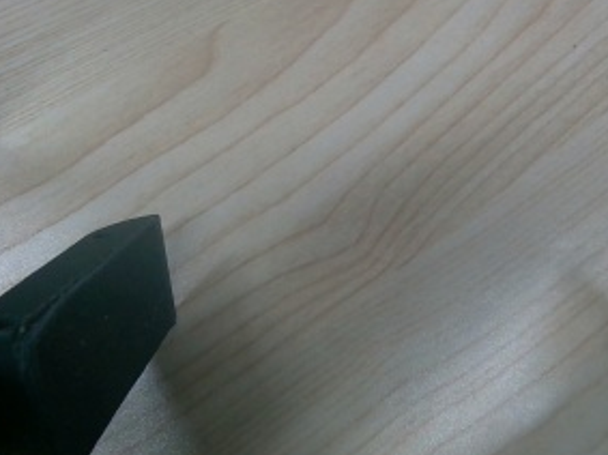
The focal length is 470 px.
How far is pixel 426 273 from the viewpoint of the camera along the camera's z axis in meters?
0.128

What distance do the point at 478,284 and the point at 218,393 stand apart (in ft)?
0.245

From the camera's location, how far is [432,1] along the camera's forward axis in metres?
0.172

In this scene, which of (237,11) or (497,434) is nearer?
(497,434)

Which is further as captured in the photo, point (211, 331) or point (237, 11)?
point (237, 11)

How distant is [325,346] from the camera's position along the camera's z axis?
0.401ft

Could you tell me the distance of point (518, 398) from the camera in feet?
0.367

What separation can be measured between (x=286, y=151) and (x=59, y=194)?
2.69 inches

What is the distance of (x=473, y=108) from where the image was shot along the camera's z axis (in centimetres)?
15.0

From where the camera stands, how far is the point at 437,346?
11.9 centimetres

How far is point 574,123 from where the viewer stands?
14.4 cm

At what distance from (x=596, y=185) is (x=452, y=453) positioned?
90mm

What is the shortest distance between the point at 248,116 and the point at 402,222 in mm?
62

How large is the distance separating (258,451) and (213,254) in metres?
0.054

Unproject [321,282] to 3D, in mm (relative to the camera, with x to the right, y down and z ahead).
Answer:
(5, 15, 130)

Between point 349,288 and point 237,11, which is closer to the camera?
point 349,288

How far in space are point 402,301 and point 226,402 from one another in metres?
0.052

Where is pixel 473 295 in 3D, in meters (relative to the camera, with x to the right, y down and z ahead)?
(0.047, 0.019, 0.124)

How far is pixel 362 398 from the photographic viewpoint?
11.6cm

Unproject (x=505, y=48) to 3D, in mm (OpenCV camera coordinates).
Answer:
(72, -64, 160)

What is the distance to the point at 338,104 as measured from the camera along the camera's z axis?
0.155 metres
